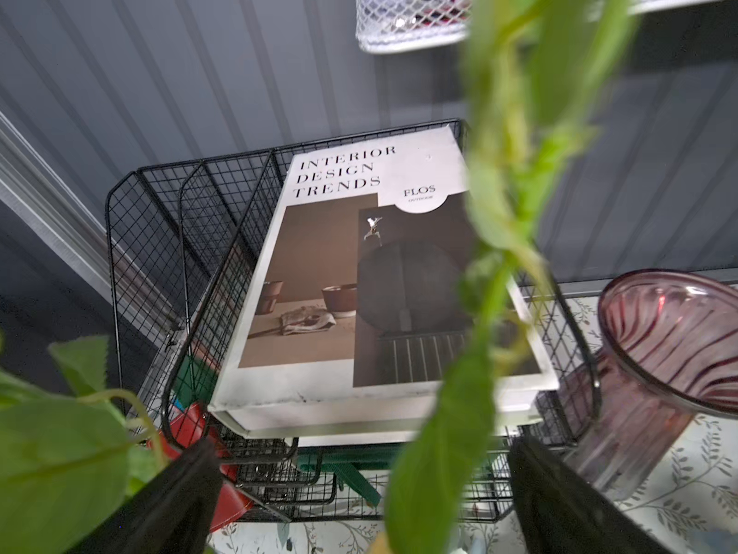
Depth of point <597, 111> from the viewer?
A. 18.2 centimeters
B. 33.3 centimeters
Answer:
B.
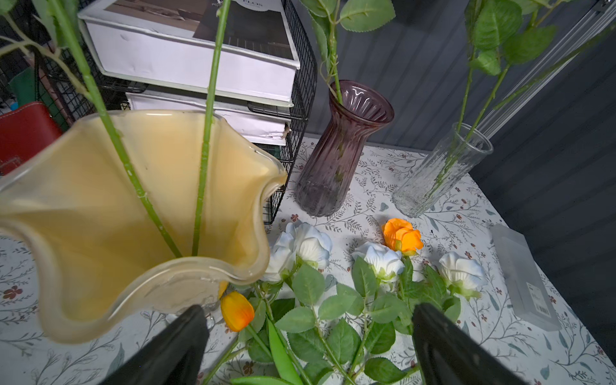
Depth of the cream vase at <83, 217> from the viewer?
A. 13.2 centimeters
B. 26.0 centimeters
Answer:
A.
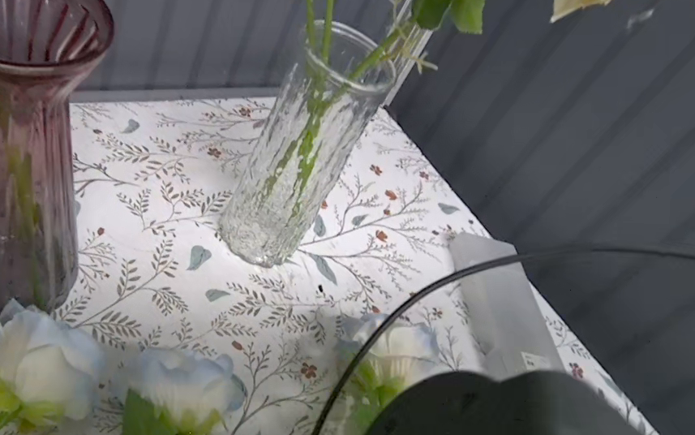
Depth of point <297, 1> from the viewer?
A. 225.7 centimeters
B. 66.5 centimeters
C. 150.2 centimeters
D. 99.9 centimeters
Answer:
B.
